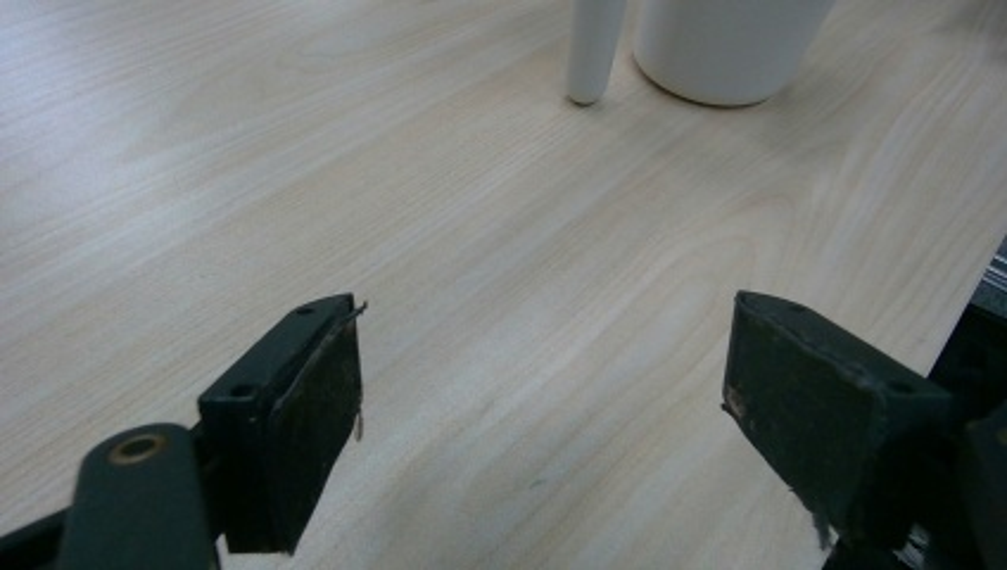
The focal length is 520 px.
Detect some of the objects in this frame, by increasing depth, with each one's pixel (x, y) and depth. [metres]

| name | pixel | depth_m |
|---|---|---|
| white cylindrical stick | [597, 24] | 0.194 |
| white cup | [720, 53] | 0.198 |

